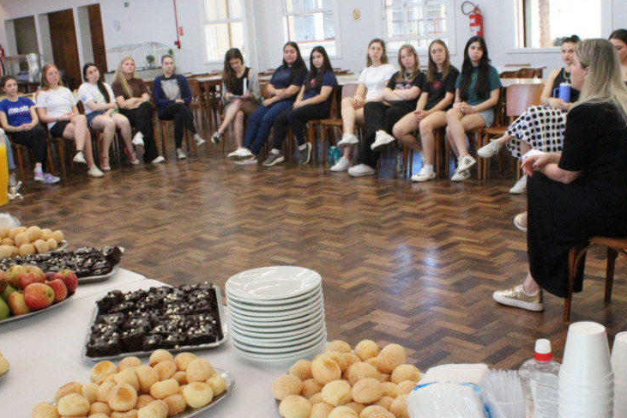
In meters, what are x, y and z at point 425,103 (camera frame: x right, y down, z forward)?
(0.95, -0.89, 6.13)

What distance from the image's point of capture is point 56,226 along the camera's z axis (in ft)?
16.8

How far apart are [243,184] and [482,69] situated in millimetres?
2192

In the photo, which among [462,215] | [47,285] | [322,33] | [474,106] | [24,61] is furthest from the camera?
[24,61]

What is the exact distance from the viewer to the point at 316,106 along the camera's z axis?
7055mm

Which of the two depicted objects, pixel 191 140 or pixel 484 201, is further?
pixel 191 140

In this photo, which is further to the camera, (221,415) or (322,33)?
(322,33)

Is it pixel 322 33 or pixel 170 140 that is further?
pixel 322 33

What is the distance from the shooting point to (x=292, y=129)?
7.22 meters

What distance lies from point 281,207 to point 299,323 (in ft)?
12.6

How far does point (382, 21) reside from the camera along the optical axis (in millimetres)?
10979

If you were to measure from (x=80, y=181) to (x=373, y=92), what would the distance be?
9.56ft

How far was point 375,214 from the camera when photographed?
15.9ft

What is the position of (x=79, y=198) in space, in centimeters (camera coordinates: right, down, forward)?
(-196, -9, 610)

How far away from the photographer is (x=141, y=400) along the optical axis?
123 cm

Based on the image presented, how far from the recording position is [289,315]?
1.43 m

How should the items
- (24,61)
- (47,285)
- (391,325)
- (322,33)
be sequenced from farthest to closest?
1. (24,61)
2. (322,33)
3. (391,325)
4. (47,285)

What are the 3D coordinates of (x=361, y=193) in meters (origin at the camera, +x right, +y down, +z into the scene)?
(0.37, -0.12, 5.51)

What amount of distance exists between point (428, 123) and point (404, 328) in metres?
3.23

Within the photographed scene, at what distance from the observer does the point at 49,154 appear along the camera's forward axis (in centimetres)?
710

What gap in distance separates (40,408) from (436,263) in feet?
9.07

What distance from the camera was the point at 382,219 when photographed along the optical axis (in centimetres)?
470

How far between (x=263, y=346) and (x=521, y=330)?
170 cm
